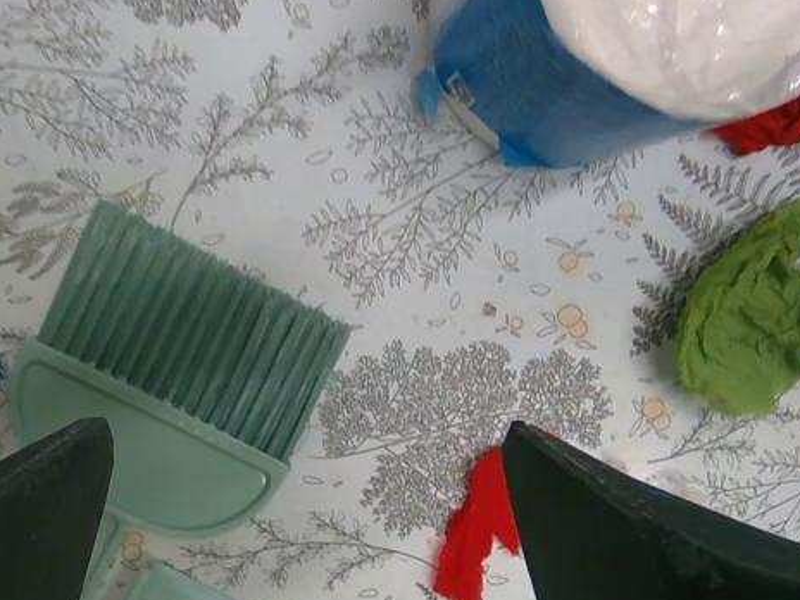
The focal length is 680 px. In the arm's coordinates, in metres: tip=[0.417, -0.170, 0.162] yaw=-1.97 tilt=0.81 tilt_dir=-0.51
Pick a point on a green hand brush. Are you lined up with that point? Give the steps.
Green hand brush: at (207, 366)
Spot straight below the gripper: (274, 373)
Offset right in the picture: about -0.028 m
Offset up in the picture: about 0.004 m
Picture right, in the arm's axes = (cos(yaw), sin(yaw)) = (cos(-1.97), sin(-1.97)) = (-0.389, -0.921)
Picture up, in the arm's axes = (-sin(yaw), cos(yaw)) = (0.921, -0.389)
Move = offset right * picture right + offset up * picture up = -0.028 * (-0.389, -0.921) + 0.004 * (0.921, -0.389) = (0.015, 0.024) m
Target = tip + move = (0.417, -0.170) + (0.015, 0.024) = (0.432, -0.146) m
Length of the move = sqrt(0.015^2 + 0.024^2) = 0.028 m
Lined up (within 0.02 m)? 0.028 >= 0.02, so no
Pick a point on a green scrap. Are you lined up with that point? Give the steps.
Green scrap: at (754, 340)
Spot straight below the gripper: (274, 373)
Offset right in the picture: about 0.212 m
Offset up in the picture: about 0.015 m
Picture right, in the arm's axes = (cos(yaw), sin(yaw)) = (cos(-1.97), sin(-1.97)) = (-0.389, -0.921)
Picture up, in the arm's axes = (-sin(yaw), cos(yaw)) = (0.921, -0.389)
Move = offset right * picture right + offset up * picture up = 0.212 * (-0.389, -0.921) + 0.015 * (0.921, -0.389) = (-0.069, -0.201) m
Target = tip + move = (0.417, -0.170) + (-0.069, -0.201) = (0.348, -0.371) m
Length of the move = sqrt((-0.069)^2 + (-0.201)^2) = 0.213 m
Lined up (within 0.02 m)? 0.213 >= 0.02, so no
